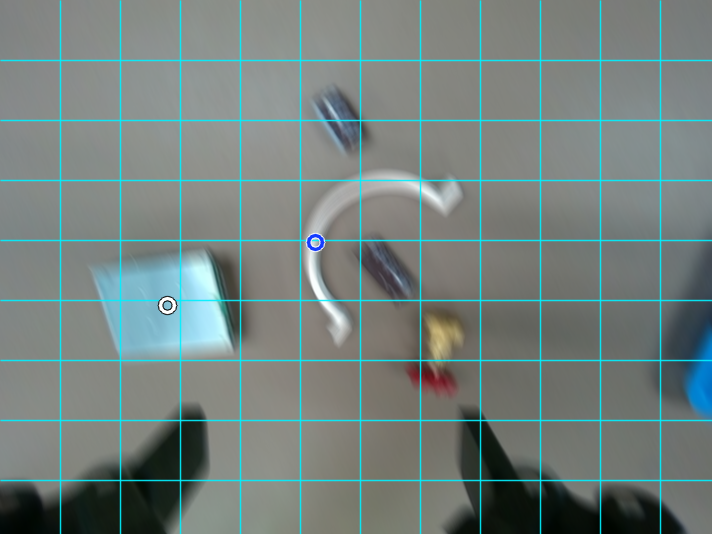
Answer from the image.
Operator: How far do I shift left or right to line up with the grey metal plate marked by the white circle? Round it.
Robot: 19 cm to the left, more or less.
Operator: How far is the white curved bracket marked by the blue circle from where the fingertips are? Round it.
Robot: 28 cm, roughly.
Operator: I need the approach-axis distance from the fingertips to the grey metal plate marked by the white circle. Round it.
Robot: That'd be 28 cm.
